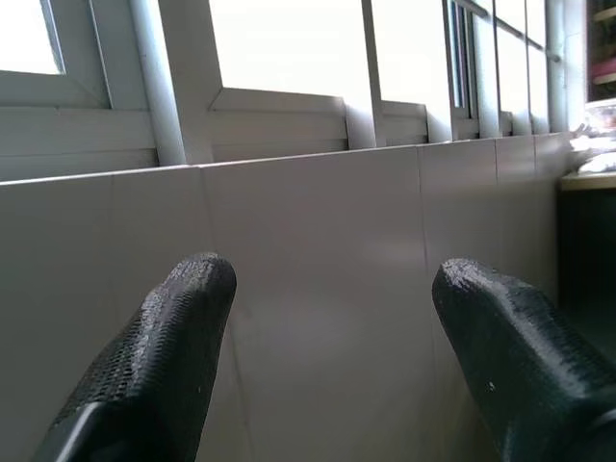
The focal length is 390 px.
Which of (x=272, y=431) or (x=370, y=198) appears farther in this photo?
(x=370, y=198)

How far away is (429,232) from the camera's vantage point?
324 millimetres

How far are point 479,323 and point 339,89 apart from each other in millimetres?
319

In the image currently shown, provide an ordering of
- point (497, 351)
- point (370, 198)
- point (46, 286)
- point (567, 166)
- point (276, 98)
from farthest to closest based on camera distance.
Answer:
1. point (567, 166)
2. point (276, 98)
3. point (370, 198)
4. point (46, 286)
5. point (497, 351)

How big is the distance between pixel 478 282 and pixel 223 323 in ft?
0.19

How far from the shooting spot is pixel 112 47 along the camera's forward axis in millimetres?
209

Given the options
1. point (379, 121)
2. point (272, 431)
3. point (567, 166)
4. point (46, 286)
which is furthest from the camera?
point (567, 166)

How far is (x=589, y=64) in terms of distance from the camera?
107.7cm

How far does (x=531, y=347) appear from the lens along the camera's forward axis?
0.204 ft

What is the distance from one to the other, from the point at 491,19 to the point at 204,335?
0.76 m

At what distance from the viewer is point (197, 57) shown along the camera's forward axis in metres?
0.24

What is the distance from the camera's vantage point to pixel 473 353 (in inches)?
3.18

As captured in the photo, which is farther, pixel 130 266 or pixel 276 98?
pixel 276 98

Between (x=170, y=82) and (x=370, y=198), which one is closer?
(x=170, y=82)

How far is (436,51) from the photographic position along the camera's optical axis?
18.61 inches

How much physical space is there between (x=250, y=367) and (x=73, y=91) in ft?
0.55

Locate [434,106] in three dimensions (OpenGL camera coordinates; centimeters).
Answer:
(15.5, 15.6, -48.7)

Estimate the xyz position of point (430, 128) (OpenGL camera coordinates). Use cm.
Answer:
(15.2, 13.0, -49.4)

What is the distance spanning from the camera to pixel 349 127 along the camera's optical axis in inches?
14.30

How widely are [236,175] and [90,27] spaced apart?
12.3 centimetres

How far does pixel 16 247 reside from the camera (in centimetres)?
11.5

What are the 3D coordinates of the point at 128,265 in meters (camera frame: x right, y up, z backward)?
(-0.064, -0.012, -0.138)

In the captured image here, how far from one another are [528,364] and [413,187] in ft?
0.81
